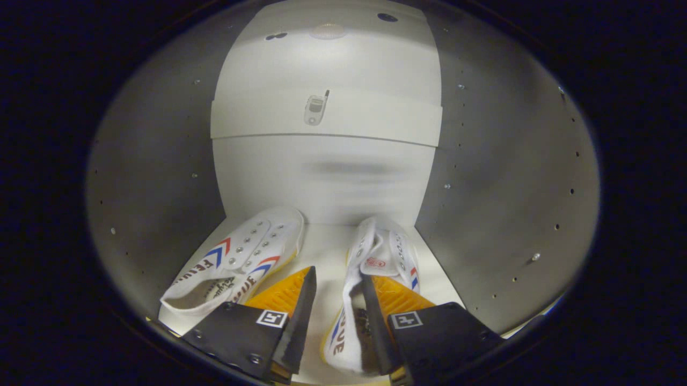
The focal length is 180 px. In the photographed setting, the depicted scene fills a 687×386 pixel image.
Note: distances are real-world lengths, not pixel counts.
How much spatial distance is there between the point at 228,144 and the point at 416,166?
0.934ft

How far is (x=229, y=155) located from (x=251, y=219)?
0.12 m

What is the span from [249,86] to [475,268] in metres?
0.38

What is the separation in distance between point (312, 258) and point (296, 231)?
0.04m

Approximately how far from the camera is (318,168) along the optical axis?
9.34 inches

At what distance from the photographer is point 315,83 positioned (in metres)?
0.18

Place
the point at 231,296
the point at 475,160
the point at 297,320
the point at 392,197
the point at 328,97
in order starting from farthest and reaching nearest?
the point at 392,197 → the point at 328,97 → the point at 475,160 → the point at 231,296 → the point at 297,320

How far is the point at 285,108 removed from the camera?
0.636ft

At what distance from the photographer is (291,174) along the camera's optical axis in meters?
0.24

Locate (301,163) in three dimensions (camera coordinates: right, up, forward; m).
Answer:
(-0.064, 0.058, 0.233)

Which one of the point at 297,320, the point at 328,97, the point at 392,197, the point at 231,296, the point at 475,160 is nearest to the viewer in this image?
the point at 297,320

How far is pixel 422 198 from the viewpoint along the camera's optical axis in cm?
26.8

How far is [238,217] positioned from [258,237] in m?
0.13

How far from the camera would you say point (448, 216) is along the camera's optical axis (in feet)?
0.64

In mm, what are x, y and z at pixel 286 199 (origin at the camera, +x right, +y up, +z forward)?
(-94, 1, 259)

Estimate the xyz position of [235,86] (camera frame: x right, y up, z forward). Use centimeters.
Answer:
(-16.7, 19.4, 16.5)

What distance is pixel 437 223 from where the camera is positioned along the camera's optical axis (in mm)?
222

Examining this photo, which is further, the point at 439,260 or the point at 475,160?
the point at 439,260

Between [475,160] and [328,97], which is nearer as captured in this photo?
[475,160]

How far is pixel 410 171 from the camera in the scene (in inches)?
9.68

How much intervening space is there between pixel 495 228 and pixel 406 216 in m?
0.17

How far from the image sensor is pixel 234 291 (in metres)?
0.10

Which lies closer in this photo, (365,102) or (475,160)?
(475,160)
